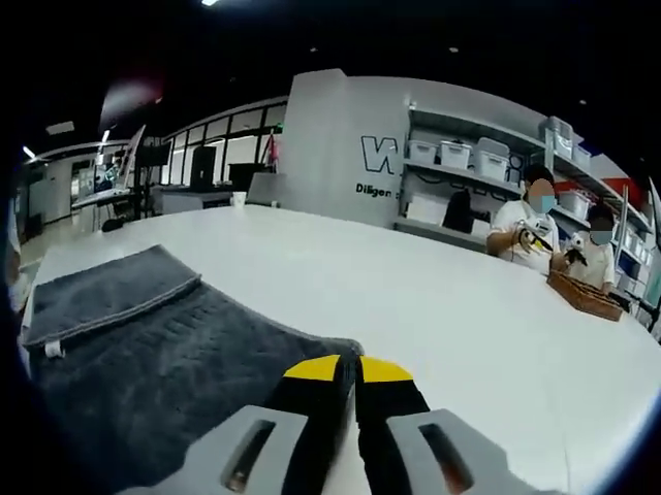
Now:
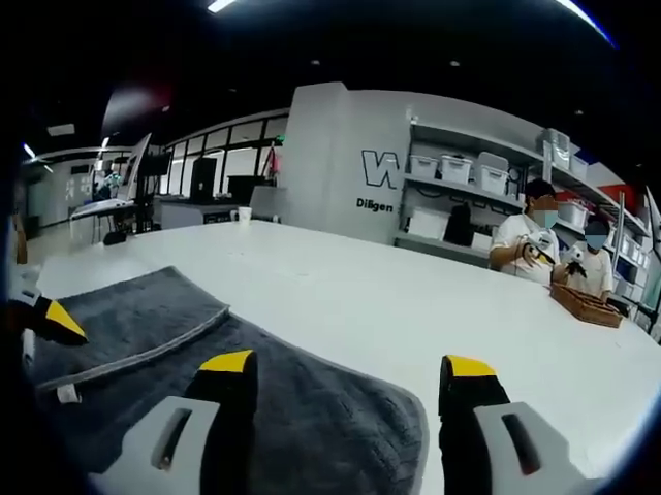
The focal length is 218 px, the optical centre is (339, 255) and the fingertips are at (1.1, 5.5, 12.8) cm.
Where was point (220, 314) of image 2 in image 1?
[190, 281]
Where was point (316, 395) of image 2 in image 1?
[258, 357]
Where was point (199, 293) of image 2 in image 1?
[178, 265]
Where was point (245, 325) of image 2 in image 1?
[211, 292]
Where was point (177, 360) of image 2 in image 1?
[147, 320]
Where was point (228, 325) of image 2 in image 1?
[197, 292]
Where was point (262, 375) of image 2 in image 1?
[215, 335]
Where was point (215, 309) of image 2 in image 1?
[187, 278]
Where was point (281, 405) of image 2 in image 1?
[223, 363]
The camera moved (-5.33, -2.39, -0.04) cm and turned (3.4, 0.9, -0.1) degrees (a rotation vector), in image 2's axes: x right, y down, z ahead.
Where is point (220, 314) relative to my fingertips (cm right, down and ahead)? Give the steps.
Match in image 1: (190, 281)
Lens distortion: too large to triangulate
Depth ≈ 23.4 cm
Right of the camera ≈ -14.8 cm
Down from the camera ≈ 7.3 cm
From the fingertips = (right, down, depth) - fingertips = (-14.8, 7.3, 23.4) - (1.1, 5.5, 12.8) = (-15.9, 1.8, 10.6) cm
Would the fingertips close on that exact spot? no
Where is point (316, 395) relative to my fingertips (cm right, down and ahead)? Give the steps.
Match in image 1: (258, 357)
Lens distortion: too large to triangulate
Depth ≈ 16.1 cm
Right of the camera ≈ -2.0 cm
Down from the camera ≈ 12.2 cm
From the fingertips = (right, down, depth) - fingertips = (-2.0, 12.2, 16.1) - (1.1, 5.5, 12.8) = (-3.1, 6.7, 3.3) cm
Would the fingertips close on that exact spot? no
